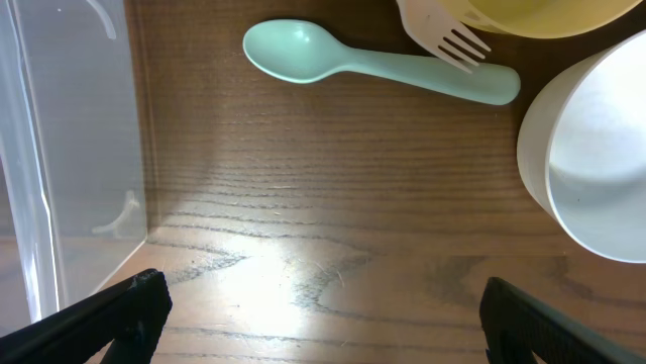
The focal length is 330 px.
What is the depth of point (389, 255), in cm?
22.1
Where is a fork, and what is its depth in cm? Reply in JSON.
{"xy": [431, 24], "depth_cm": 18.3}
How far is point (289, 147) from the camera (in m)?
0.20
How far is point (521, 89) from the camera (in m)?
0.20
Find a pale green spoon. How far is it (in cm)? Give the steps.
Pixel: (293, 49)
Edges: (243, 42), (519, 88)
Span in pixels = √((519 − 243)² + (88 − 42)²) = 280 px
Actual span ≈ 16.0 cm
Distance from the camera = focal length × actual span / span in pixels = 330 × 16.0 / 280 = 18.9 cm
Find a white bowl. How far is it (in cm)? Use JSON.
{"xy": [581, 138], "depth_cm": 20.1}
